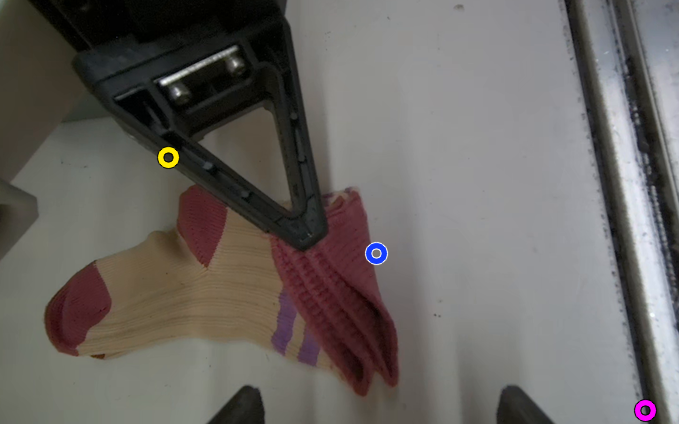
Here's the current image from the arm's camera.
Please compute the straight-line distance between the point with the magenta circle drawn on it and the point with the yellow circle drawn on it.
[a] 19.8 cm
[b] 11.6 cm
[a]
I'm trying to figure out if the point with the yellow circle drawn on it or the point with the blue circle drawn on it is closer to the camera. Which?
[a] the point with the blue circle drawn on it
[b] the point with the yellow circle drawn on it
[b]
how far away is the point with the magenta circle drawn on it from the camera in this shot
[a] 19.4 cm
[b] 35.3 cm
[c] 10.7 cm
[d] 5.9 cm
[c]
